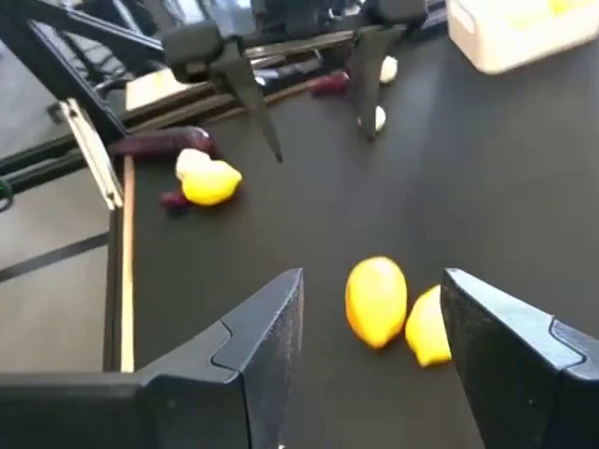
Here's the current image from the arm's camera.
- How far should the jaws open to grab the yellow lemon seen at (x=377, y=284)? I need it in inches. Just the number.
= 2.1
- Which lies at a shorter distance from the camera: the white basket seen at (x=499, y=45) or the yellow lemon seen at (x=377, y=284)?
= yellow lemon
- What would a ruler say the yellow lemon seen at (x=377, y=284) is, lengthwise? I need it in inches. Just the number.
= 3.2
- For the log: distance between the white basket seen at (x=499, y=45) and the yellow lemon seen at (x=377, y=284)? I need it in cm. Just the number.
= 36.9
